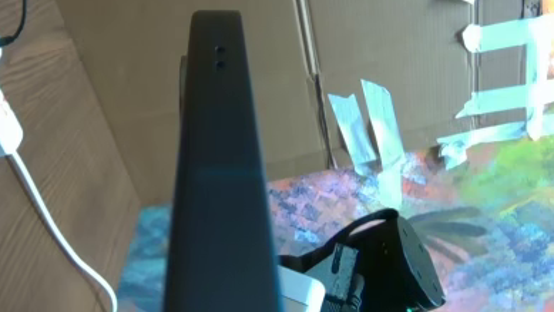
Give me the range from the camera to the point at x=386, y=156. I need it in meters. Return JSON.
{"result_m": 1.057}

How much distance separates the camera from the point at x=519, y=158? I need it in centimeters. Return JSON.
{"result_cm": 109.5}

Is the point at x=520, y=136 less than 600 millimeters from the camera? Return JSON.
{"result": false}

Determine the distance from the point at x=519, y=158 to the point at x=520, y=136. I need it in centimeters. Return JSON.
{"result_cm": 5.9}

